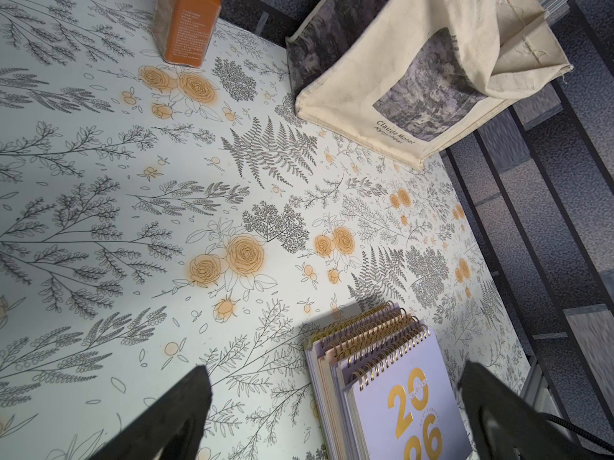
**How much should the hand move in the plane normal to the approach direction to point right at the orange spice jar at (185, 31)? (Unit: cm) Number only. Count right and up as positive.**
[-15.2, +13.7]

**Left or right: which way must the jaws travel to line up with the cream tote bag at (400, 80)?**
right

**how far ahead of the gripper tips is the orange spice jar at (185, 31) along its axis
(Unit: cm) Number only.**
25.8

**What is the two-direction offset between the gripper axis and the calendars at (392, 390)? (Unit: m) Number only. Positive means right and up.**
[+0.056, -0.153]

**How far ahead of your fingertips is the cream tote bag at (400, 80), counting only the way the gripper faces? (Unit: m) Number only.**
0.365

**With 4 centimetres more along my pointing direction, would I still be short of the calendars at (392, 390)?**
Yep

